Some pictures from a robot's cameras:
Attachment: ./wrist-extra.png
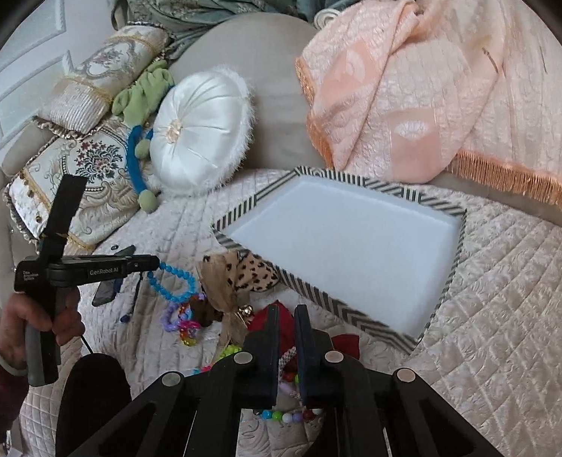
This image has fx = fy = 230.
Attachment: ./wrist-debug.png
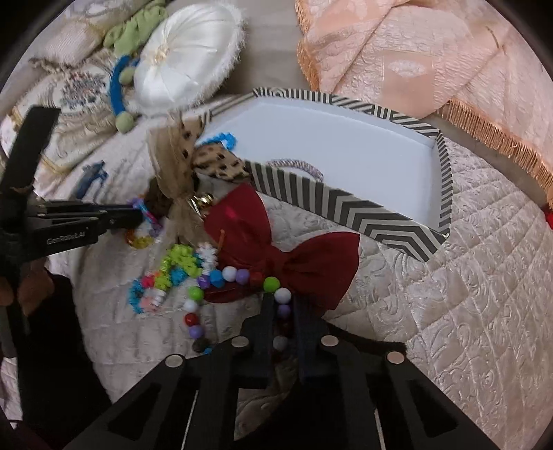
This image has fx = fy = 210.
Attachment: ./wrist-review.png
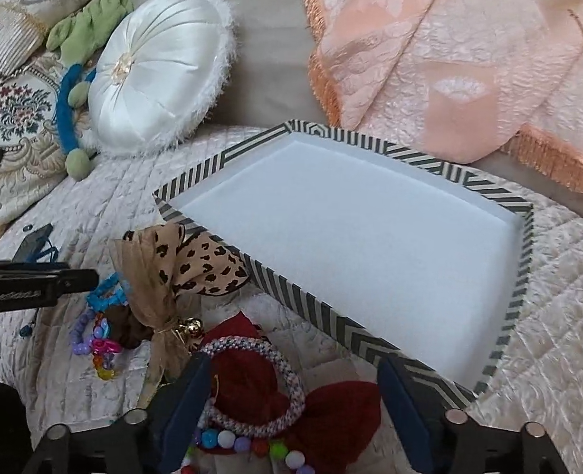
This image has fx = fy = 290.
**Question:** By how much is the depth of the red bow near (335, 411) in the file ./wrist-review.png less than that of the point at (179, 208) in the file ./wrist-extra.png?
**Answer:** 43.4 cm

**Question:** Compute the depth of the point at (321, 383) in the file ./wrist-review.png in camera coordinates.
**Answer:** 16.1 cm

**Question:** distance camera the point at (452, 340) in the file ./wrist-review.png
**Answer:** 16.9 cm

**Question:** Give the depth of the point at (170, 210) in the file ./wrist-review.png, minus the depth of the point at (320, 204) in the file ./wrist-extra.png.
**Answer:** -13.5 cm

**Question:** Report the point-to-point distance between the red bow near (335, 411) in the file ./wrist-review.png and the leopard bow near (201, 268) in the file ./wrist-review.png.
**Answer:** 11.1 cm

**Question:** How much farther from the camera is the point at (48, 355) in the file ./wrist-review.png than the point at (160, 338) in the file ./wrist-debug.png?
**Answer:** 5.9 cm

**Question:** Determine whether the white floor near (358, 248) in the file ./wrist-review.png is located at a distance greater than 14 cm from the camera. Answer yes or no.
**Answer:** yes

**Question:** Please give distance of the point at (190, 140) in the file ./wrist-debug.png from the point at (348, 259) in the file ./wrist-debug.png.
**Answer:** 13.1 cm

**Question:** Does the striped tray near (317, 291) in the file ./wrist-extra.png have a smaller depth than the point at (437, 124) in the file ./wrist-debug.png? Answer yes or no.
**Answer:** yes

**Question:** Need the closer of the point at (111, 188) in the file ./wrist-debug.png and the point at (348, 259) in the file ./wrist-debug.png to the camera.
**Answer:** the point at (348, 259) in the file ./wrist-debug.png

